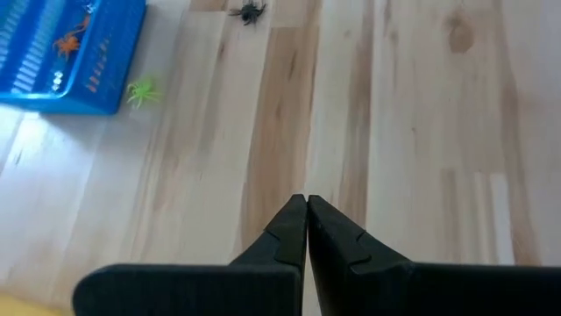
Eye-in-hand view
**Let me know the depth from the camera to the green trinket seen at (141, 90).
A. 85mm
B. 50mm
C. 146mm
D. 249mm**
D

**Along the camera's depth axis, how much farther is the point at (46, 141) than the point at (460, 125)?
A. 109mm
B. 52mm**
B

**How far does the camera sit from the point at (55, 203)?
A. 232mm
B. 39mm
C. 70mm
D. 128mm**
A

